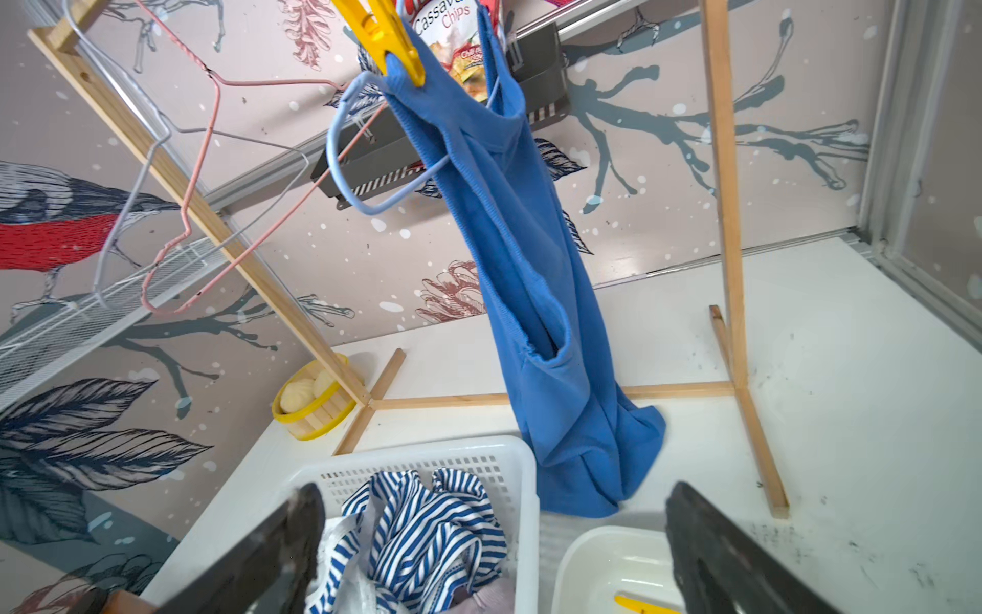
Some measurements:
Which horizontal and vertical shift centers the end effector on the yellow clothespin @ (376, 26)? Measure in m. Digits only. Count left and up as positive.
(+0.056, +0.124)
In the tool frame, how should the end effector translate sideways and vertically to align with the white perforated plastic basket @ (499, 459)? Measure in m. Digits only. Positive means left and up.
(-0.005, -0.217)
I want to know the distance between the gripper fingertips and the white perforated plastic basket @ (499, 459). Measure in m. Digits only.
0.295
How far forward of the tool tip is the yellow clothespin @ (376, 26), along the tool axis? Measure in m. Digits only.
0.135
